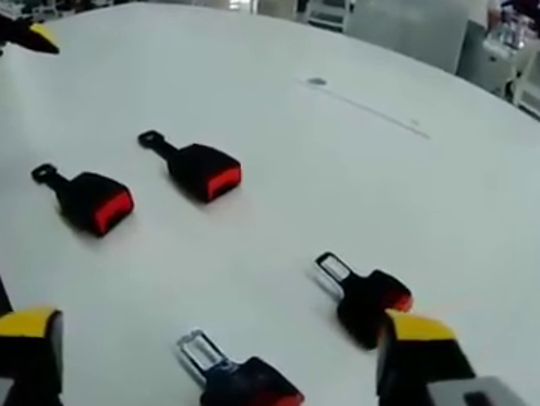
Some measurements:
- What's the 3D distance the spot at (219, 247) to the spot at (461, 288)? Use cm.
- 24.1cm
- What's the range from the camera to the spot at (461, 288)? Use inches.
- 10.3in
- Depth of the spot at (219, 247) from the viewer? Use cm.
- 27.0cm
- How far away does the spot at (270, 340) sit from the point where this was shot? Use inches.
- 8.4in
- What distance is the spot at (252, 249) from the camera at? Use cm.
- 27.3cm
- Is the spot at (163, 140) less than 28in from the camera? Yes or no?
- yes
